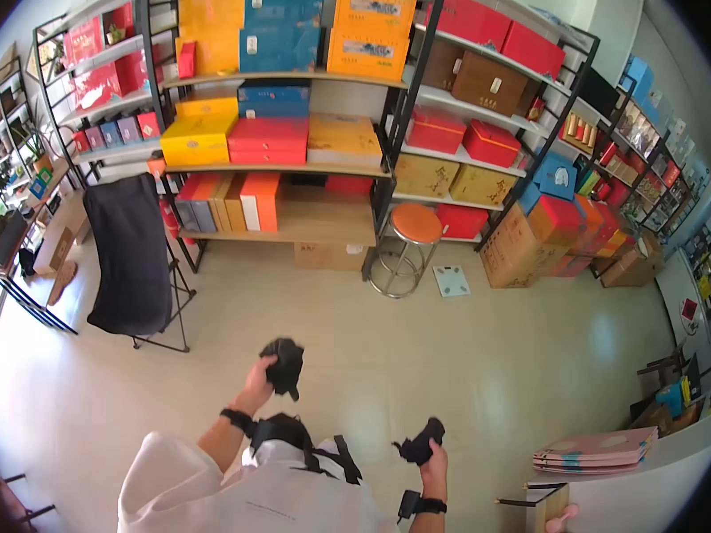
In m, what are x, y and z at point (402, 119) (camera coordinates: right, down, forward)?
(0.235, -0.715, 1.175)

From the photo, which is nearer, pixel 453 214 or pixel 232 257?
pixel 232 257

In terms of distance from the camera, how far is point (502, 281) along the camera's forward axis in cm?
182.0

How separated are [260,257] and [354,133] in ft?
2.93

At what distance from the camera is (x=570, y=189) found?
4.521ft

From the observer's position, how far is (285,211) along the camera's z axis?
5.062 ft

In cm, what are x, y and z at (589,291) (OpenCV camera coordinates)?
(192.1, 21.1, 161.2)

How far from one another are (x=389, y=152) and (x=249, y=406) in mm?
1287

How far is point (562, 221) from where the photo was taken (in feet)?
4.33

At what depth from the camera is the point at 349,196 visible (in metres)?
1.58

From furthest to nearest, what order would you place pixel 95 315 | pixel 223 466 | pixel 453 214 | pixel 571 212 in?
pixel 453 214
pixel 571 212
pixel 95 315
pixel 223 466

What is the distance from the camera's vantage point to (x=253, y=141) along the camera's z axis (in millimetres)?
1099

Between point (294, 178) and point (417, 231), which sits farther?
point (294, 178)

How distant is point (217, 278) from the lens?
162.1cm

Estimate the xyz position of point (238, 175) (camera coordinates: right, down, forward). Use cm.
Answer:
(-59.3, -46.6, 124.7)

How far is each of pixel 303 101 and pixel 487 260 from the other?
1656 millimetres

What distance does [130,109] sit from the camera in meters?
0.93

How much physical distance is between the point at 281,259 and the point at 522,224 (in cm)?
154.2

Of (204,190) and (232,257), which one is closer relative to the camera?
(204,190)

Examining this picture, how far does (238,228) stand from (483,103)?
4.740 ft

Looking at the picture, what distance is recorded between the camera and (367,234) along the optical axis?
150.7 cm

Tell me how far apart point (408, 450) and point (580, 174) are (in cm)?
199.7

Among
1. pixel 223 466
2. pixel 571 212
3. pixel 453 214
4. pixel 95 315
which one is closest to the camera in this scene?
pixel 223 466
